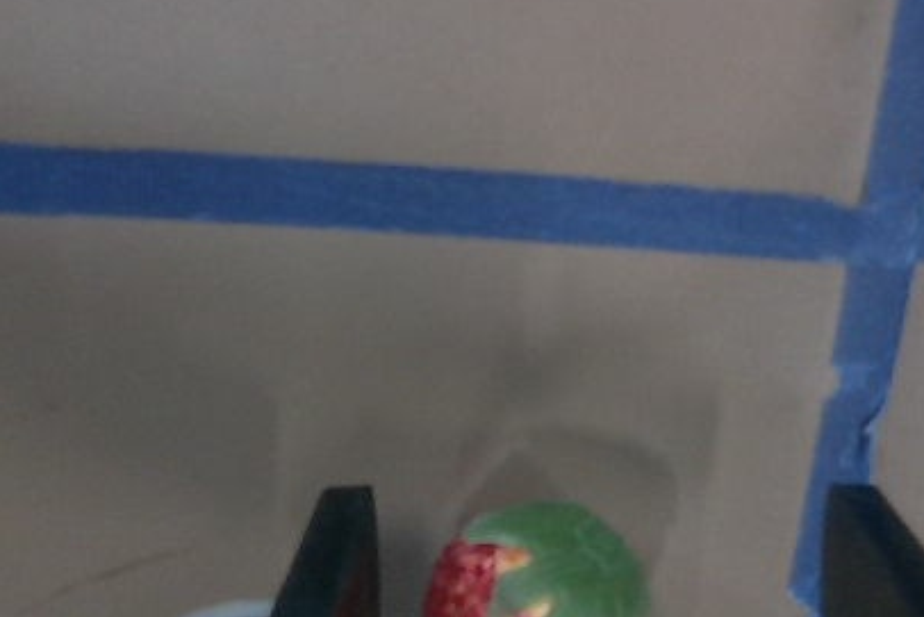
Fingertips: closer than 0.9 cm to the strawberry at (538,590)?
no
